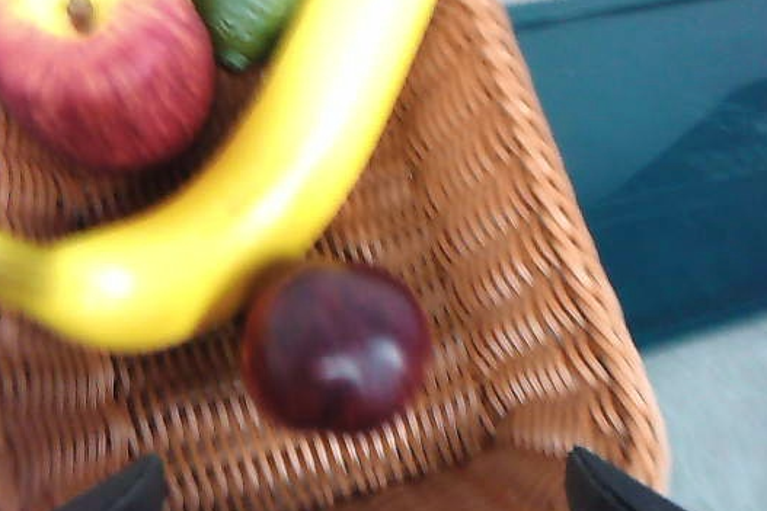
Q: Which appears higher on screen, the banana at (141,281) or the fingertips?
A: The banana at (141,281)
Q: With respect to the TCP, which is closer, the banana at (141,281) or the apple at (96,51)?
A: The banana
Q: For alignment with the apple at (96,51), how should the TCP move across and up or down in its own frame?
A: Left by 0.080 m, up by 0.074 m
